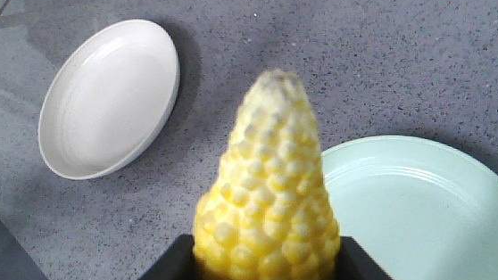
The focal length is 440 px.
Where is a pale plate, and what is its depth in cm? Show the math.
Location: (112, 95)
Edge pixels: (56, 173), (162, 28)
Size in the image = √((162 − 56)² + (173 − 28)²) = 180 px
True size ≈ 19.7 cm
Distance = focal length × true size ÷ size in the image = 440 × 19.7 ÷ 180 = 48.2 cm
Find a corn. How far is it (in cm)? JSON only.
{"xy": [266, 232], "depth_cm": 9.8}
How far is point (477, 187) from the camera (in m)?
0.293
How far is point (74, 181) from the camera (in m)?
0.506
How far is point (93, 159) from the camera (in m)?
0.489
